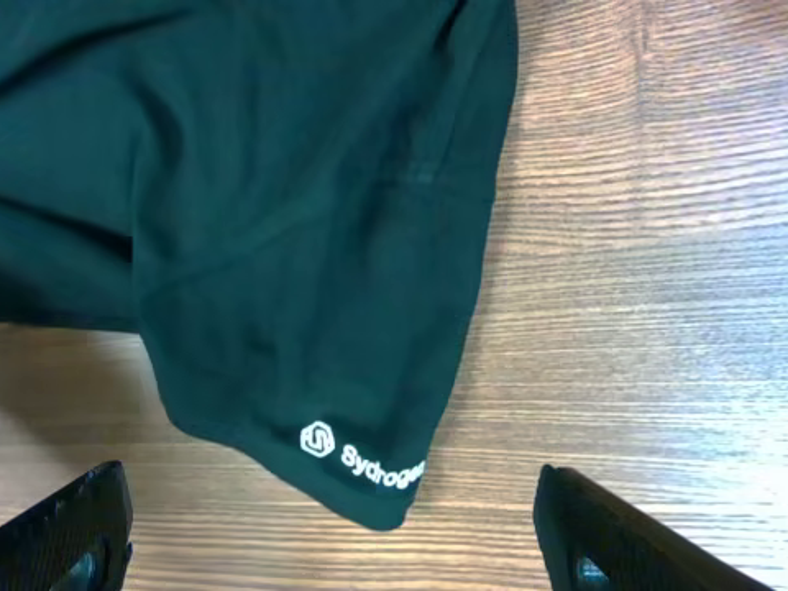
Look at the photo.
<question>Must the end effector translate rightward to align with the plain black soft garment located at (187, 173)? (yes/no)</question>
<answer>No.</answer>
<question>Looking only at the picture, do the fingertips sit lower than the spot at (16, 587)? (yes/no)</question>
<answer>No.</answer>
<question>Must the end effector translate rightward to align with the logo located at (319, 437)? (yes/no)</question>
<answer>No.</answer>
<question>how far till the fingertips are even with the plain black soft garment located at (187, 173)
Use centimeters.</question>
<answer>In the gripper's forward direction, the gap from the tips to the plain black soft garment located at (187, 173) measures 19.3 cm.</answer>
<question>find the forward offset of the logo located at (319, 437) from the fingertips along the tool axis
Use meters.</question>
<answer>Along the tool axis, the logo located at (319, 437) sits beyond the tool tip by 0.143 m.</answer>
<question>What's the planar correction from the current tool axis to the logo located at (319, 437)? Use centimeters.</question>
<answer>The sideways and vertical offset from the gripper's axis to the logo located at (319, 437) is 1.3 cm to the left and 10.7 cm down.</answer>
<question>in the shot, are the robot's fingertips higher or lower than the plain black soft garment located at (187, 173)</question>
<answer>The robot's fingertips are lower in the shot.</answer>
